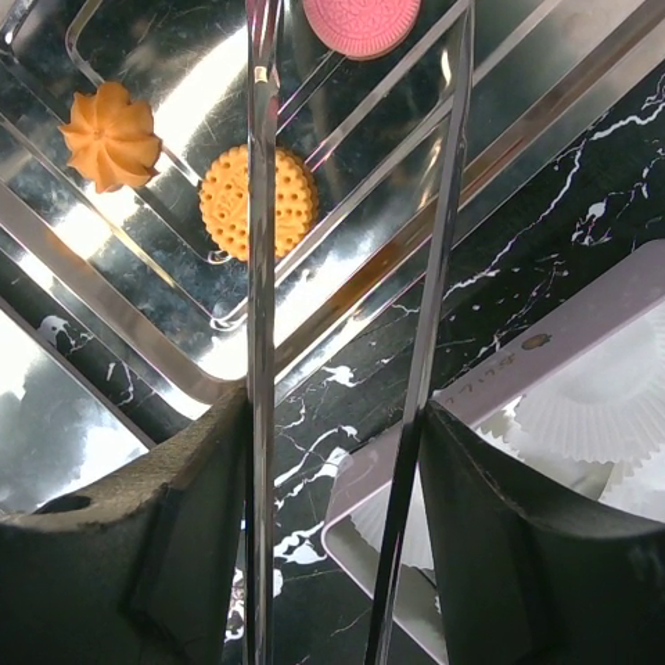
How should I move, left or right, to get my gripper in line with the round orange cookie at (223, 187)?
left
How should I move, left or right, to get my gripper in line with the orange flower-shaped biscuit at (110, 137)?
left
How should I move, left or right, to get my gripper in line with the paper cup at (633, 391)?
right
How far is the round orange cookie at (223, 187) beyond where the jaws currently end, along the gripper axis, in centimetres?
11.1 cm
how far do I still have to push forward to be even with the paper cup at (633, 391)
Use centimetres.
5.0 cm
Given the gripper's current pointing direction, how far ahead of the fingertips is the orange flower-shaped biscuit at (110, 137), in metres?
0.126 m
